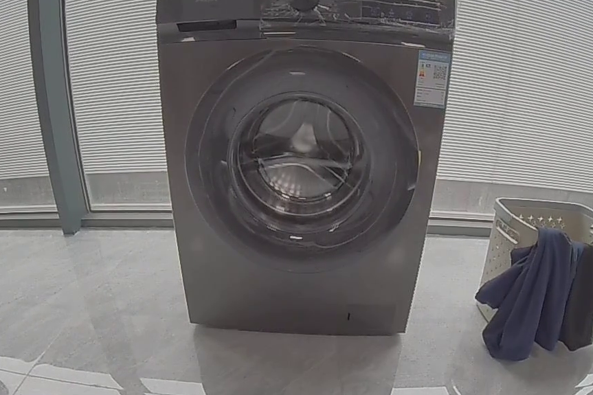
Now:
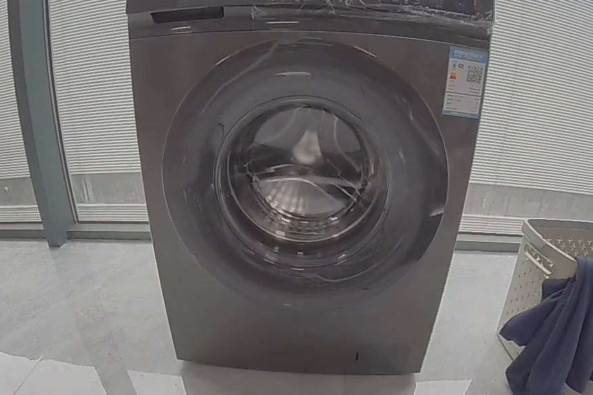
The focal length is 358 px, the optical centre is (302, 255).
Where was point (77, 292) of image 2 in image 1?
[94, 272]
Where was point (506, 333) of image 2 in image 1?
[481, 297]
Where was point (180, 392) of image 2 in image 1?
[189, 354]
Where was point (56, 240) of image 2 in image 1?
[70, 227]
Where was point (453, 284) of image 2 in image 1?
[434, 258]
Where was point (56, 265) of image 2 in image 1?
[69, 251]
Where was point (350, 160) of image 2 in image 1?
[340, 147]
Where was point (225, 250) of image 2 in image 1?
[235, 221]
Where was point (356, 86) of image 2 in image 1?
[343, 85]
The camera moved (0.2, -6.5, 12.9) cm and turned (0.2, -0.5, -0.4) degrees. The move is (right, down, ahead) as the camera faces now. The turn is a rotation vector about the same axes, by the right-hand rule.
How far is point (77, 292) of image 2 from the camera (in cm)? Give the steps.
Same point in image 1: (94, 272)
Lens distortion: too large to triangulate
Estimated depth ≈ 109.8 cm
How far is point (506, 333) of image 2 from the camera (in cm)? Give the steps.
Same point in image 1: (481, 297)
Lens distortion: too large to triangulate
Estimated depth ≈ 77.3 cm
